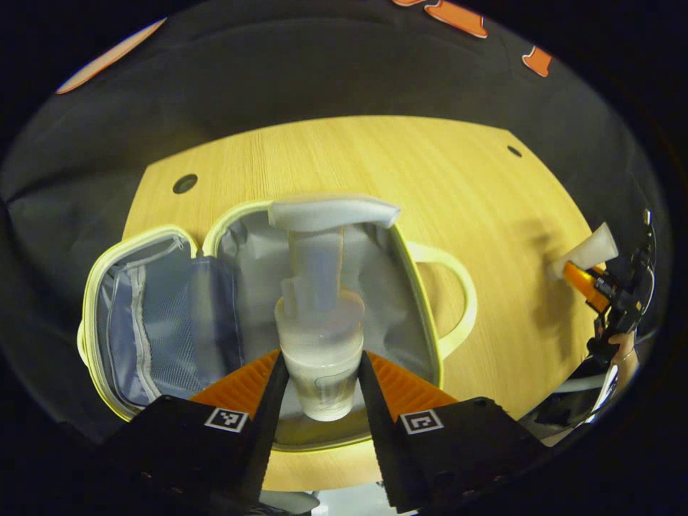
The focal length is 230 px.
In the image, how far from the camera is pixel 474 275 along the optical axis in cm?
32.4

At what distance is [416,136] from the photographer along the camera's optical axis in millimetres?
467

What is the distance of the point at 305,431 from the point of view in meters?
0.196

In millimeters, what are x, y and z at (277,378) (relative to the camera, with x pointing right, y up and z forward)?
(-35, -75, 105)

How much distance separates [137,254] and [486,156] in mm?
785

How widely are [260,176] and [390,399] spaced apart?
0.430 metres

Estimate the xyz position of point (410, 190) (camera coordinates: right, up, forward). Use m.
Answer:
(0.123, 0.140, 0.392)

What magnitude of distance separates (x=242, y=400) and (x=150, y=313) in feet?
0.864

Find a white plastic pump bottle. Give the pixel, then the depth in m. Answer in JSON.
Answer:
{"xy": [320, 315], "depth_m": 0.103}

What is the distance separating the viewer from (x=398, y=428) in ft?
0.197

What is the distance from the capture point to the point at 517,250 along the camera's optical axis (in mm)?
352

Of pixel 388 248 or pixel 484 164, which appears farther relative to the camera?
pixel 484 164

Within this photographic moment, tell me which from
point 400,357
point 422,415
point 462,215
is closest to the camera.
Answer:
point 422,415

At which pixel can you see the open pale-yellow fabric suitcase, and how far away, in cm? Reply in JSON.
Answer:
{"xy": [181, 315], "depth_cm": 22.1}

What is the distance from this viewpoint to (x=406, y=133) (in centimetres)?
46.8

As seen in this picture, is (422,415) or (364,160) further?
(364,160)

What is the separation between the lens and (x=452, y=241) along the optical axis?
1.143ft

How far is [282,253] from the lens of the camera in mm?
311

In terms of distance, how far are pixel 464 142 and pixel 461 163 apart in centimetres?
11.3
